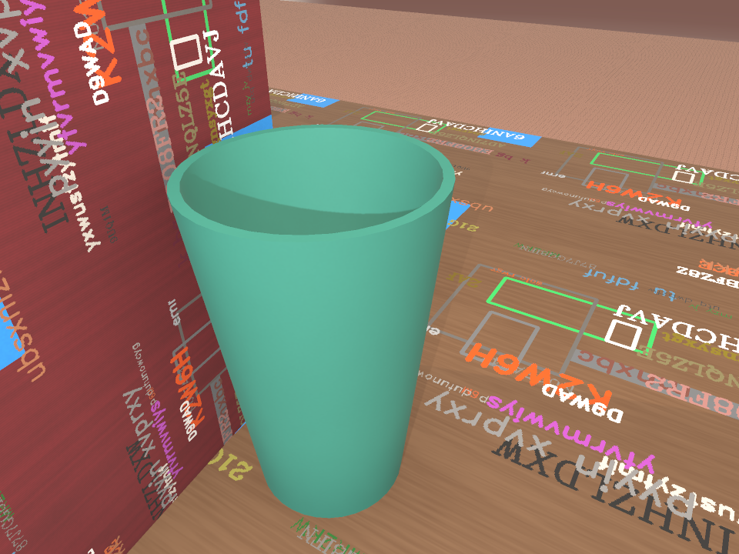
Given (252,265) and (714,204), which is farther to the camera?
(714,204)

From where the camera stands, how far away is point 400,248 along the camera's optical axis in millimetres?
124

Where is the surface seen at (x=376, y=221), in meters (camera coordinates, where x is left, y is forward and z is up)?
(-0.002, 0.182, 0.018)

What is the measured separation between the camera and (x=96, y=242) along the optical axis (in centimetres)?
13.6

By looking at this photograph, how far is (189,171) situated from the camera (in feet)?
0.486

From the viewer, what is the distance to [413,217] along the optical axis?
12.3 centimetres

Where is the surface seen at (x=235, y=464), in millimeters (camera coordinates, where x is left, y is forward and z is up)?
(49, 204, -68)

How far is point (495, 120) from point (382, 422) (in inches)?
98.07

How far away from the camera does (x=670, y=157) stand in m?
2.112

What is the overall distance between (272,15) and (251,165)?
5.195 m

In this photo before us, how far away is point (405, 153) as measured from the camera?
16.5 cm

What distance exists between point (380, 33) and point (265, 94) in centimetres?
429.2

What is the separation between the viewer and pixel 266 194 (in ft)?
0.579

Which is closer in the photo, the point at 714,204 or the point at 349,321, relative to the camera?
the point at 349,321

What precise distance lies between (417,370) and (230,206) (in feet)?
0.245

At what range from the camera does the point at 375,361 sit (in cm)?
14.3

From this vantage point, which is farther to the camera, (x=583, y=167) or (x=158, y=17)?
(x=583, y=167)

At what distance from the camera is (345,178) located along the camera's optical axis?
17.9 centimetres

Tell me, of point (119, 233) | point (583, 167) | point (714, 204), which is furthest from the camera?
point (583, 167)

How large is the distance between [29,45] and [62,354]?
0.228ft

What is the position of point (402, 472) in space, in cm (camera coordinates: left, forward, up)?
(-1.2, 20.1, -7.0)

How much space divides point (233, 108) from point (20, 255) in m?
0.075

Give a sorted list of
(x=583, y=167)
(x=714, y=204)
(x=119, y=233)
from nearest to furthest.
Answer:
(x=119, y=233) < (x=714, y=204) < (x=583, y=167)
